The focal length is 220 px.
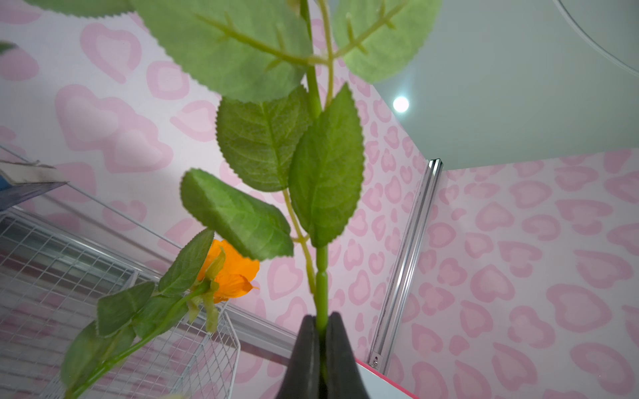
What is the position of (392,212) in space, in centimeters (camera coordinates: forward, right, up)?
(59.8, 20.1, -3.2)

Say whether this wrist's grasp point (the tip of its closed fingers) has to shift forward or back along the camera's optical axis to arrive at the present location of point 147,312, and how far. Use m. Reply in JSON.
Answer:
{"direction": "forward", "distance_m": 0.057}

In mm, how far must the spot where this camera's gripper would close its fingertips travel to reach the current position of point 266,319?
314

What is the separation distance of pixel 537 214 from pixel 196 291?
2.098 ft

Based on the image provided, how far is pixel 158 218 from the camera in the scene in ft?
0.97

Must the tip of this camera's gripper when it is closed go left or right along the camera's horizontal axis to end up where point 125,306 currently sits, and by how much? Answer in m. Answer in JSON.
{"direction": "left", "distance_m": 0.118}

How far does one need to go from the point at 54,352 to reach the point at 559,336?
689mm

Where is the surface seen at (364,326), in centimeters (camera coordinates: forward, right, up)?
(51.8, 11.1, -27.3)

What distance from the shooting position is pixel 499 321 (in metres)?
0.43

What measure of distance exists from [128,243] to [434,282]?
1.949 ft

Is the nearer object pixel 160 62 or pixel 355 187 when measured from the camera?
pixel 355 187

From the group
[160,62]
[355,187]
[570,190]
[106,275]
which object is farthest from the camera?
[570,190]

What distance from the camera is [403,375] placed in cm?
47.9

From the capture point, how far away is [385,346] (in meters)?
0.51

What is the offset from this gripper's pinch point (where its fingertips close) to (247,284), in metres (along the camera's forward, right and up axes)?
(0.125, -0.069, -0.027)

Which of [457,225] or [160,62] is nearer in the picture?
[160,62]

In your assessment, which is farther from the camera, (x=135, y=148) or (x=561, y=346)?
(x=561, y=346)

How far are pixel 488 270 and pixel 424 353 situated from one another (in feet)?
0.70

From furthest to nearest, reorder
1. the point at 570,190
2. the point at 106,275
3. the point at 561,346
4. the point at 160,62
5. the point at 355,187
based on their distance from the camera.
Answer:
the point at 570,190 → the point at 561,346 → the point at 160,62 → the point at 106,275 → the point at 355,187

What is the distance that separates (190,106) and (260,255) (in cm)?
33.7

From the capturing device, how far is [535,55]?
38.4 cm

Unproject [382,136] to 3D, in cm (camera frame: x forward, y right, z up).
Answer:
(59.0, 17.3, 15.5)

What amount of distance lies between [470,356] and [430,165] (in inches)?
18.38

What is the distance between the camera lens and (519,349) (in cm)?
38.8

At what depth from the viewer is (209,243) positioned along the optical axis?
7.23 inches

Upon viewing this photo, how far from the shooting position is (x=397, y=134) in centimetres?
62.9

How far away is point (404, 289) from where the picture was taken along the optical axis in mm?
551
